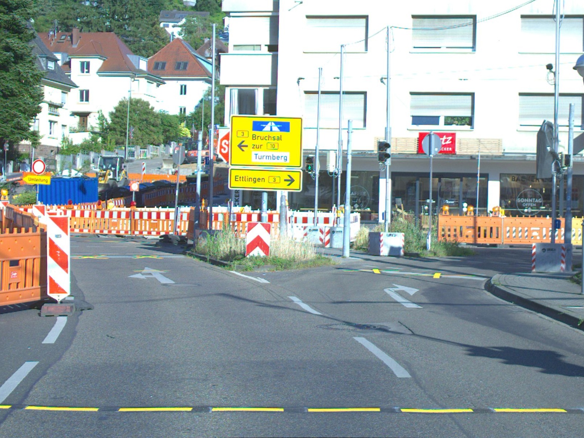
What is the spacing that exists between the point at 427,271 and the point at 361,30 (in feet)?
78.8

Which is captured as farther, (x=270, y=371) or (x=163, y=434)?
(x=270, y=371)

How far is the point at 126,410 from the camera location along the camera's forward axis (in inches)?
360

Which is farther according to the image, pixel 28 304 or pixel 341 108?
pixel 341 108

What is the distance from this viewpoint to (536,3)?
47.9m

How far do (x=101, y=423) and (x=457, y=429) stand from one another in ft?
7.93

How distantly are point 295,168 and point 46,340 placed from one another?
16244 mm

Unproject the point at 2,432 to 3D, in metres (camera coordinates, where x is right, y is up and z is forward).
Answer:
(-1.89, -1.38, 8.18)

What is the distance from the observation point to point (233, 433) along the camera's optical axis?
8.17 meters

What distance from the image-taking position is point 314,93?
49.6 meters

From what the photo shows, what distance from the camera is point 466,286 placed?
22.4 metres

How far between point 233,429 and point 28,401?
6.16 ft

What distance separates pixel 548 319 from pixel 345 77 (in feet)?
110

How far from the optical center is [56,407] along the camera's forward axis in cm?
913

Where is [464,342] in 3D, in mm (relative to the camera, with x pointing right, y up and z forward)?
(1875, -1336, 13616)

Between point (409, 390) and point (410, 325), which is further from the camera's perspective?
point (410, 325)

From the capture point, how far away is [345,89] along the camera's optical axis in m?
49.4

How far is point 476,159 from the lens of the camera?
47.0m

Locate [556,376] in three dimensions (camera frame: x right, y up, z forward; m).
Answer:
(2.34, -1.38, 11.03)

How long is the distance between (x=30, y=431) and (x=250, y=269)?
1798 centimetres

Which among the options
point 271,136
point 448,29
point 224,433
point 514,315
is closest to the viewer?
point 224,433

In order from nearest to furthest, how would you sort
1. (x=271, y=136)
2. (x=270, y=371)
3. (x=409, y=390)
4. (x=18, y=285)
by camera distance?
(x=409, y=390) → (x=270, y=371) → (x=18, y=285) → (x=271, y=136)

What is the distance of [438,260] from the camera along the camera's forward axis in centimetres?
3137
